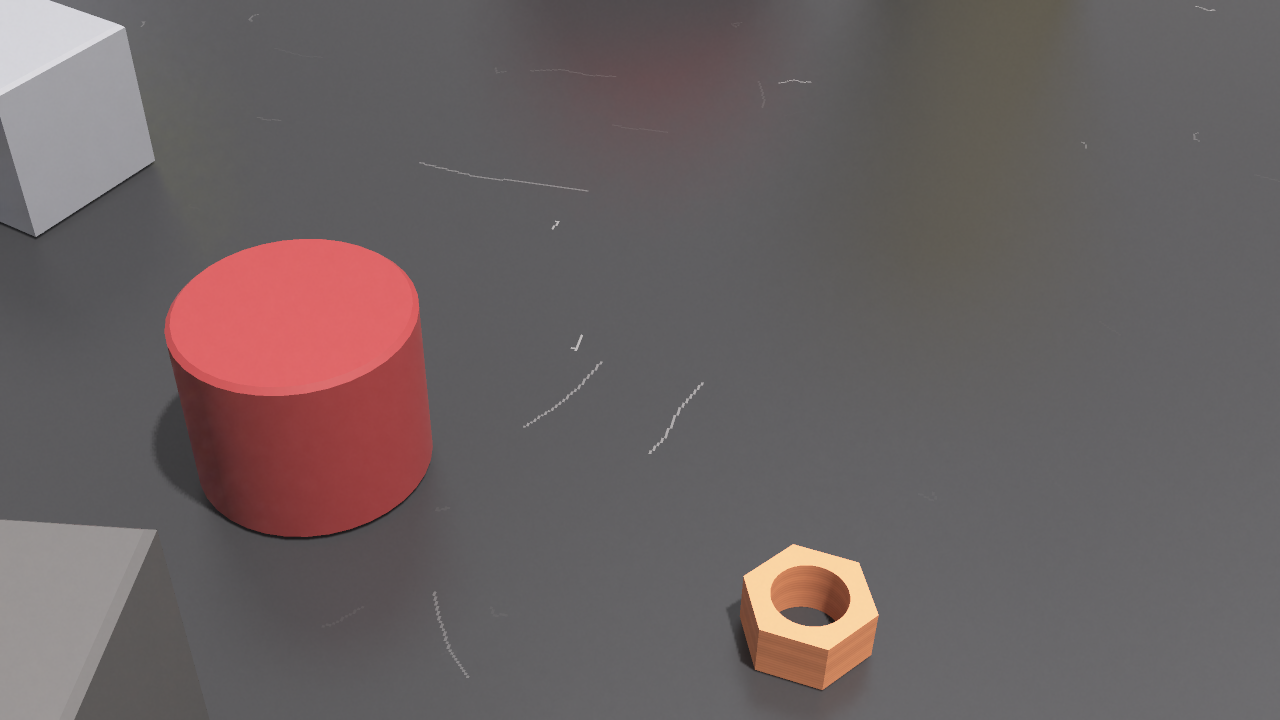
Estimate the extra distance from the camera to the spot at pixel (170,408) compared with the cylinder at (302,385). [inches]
~1.5 inches.
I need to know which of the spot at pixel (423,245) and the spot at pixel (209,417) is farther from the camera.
The spot at pixel (423,245).
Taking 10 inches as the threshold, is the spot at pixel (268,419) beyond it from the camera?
No.
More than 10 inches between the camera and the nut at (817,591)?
No.
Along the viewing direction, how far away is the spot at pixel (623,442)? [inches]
~9.1 inches.
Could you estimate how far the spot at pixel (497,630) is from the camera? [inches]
~8.0 inches.
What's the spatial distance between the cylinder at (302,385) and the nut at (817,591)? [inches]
~2.9 inches.
